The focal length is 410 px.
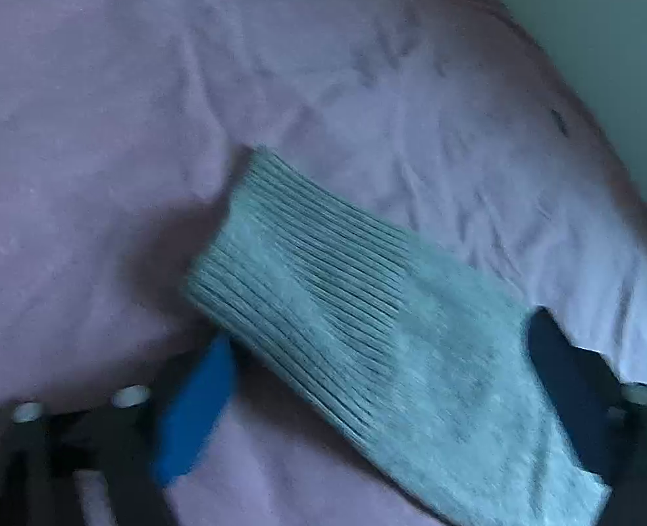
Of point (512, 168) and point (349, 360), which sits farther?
point (512, 168)

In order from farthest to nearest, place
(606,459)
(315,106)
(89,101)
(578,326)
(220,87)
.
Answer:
(578,326) > (315,106) > (220,87) > (89,101) > (606,459)

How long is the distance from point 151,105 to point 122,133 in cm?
1.8

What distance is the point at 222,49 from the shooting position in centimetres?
17.2

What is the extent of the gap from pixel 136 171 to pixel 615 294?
39.4 centimetres

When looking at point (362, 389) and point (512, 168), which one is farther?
point (512, 168)

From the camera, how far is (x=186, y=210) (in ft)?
0.440

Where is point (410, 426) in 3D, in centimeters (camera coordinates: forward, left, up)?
(14.0, -3.0, -6.2)

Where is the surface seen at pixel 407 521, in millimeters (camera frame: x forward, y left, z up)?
(124, -26, -96)

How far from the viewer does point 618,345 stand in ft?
0.912

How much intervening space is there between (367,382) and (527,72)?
18.75 inches

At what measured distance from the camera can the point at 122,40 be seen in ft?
0.465

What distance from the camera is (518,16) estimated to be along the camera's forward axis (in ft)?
1.840

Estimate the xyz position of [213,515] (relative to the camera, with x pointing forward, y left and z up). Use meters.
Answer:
(0.098, 0.034, -0.074)

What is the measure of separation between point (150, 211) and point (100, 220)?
0.71 inches

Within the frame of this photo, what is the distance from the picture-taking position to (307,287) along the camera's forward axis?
0.467 ft

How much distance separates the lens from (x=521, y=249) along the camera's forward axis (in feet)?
0.791

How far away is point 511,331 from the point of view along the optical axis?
195 mm

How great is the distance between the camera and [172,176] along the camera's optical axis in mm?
136

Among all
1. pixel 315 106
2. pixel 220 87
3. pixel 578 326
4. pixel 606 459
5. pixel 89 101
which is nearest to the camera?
pixel 606 459

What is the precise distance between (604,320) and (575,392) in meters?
0.268

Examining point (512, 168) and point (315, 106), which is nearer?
point (315, 106)

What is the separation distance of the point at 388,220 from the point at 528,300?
109 millimetres
